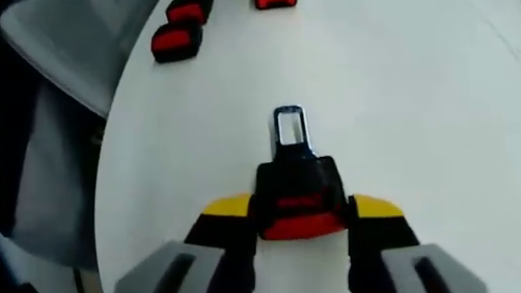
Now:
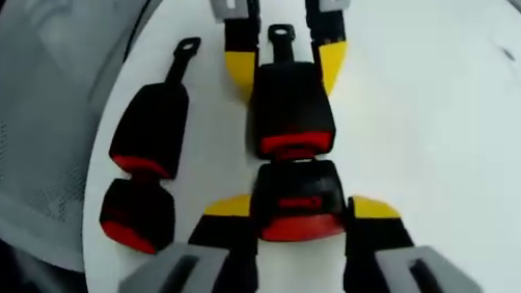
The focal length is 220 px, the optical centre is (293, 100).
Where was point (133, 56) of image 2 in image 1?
out of view
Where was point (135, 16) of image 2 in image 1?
out of view
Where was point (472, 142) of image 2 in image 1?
[406, 13]
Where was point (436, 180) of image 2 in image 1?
[373, 22]
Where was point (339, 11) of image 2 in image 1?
out of view
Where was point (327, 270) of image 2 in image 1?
[297, 53]
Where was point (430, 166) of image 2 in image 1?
[367, 16]
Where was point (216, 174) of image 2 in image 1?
[231, 20]
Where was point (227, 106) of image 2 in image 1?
out of view
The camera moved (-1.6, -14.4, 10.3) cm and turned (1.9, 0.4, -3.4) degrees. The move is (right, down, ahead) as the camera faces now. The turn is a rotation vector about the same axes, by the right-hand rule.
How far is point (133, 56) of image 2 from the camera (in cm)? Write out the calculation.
In image 1: out of view, so can't triangulate
Estimated depth: about 21.2 cm
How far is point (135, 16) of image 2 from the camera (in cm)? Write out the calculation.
In image 1: out of view, so can't triangulate
Estimated depth: about 25.7 cm
